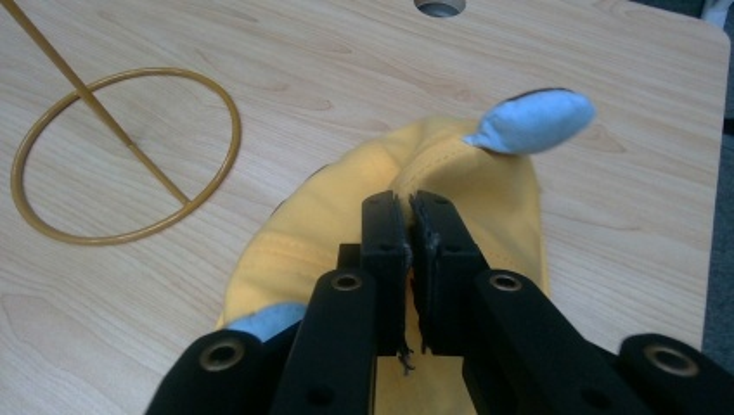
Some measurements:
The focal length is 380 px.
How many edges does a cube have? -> Twelve edges
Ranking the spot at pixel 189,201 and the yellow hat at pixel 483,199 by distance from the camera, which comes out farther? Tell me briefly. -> Farther: the spot at pixel 189,201
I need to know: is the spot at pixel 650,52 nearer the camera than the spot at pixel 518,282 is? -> No
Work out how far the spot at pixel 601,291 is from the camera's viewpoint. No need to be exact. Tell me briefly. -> Roughly 226 mm.
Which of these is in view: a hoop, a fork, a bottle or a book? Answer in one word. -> Hoop
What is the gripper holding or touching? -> A yellow fabric item
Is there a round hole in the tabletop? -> Yes, there is a round hole near the top of the view.
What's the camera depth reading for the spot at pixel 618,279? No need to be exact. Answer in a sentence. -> It's roughly 230 mm from the lens.
